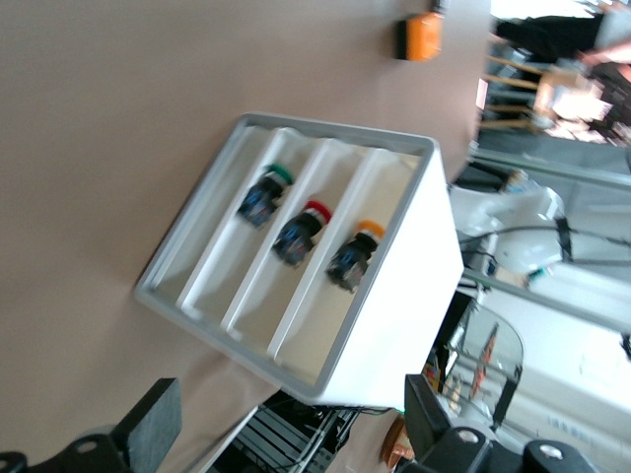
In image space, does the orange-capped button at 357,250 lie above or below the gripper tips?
above

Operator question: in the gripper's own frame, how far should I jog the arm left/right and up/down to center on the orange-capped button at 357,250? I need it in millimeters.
right: 52 and up: 29

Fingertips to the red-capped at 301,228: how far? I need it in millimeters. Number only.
279

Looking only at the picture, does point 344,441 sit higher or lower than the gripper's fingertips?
lower

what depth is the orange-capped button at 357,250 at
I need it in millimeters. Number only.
416

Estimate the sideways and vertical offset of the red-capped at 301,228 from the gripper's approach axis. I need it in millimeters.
left: 10 and up: 53

